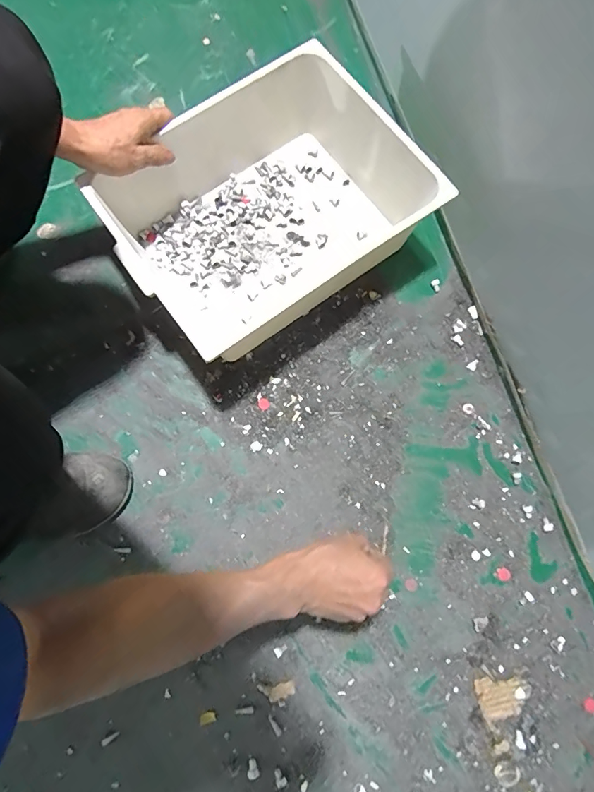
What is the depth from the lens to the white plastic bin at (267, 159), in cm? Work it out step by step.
Opposite edges: (136, 284), (390, 115)
Real size across the view ≈ 40.0 cm
Size in the image = √((390 - 136)² + (284 - 115)²) = 305 px
Focal length ≈ 430 px
Depth = focal length × real size / size in the image = 430 × 40.0 / 305 = 56.4 cm
